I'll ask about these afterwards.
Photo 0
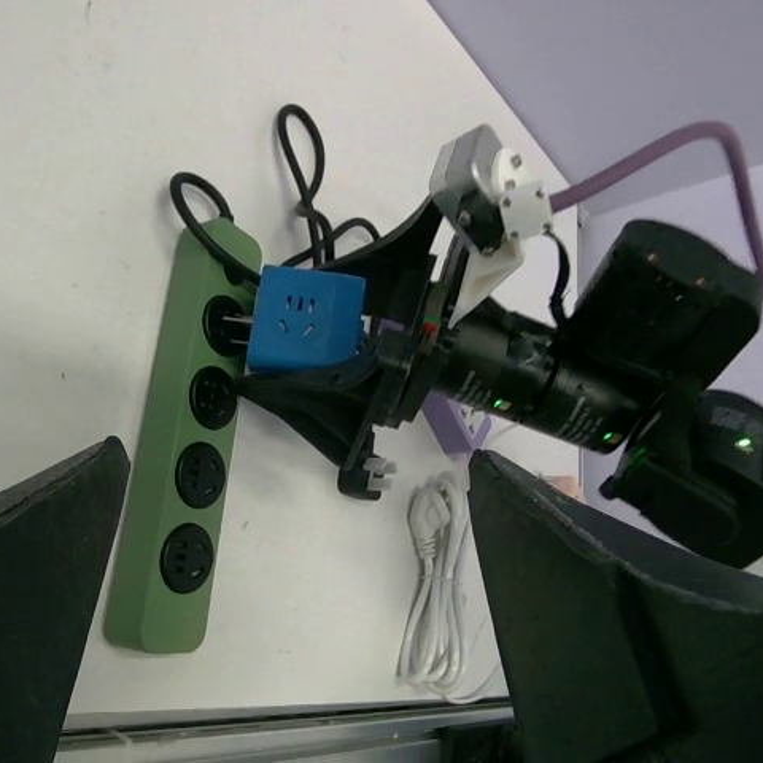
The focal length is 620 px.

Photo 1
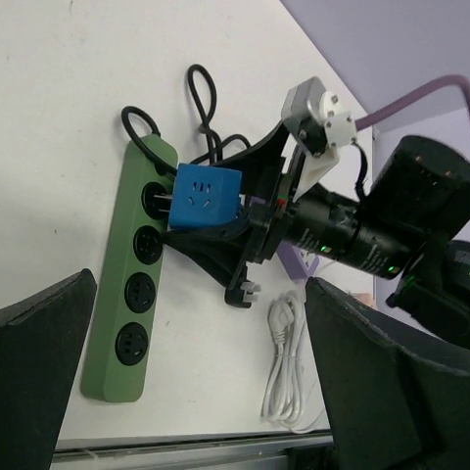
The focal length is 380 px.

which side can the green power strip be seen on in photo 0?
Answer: Left.
